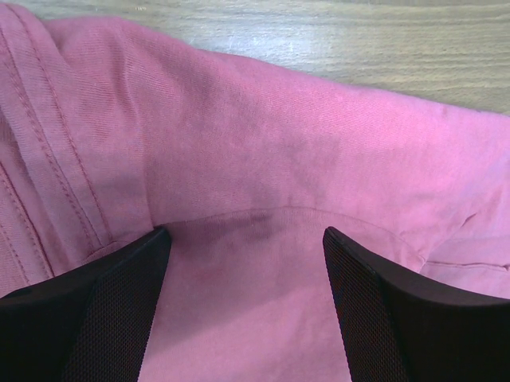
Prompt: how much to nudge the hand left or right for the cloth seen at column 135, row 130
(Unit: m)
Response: Left 0.043 m.

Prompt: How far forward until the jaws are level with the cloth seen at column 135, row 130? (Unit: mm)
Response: 21 mm.

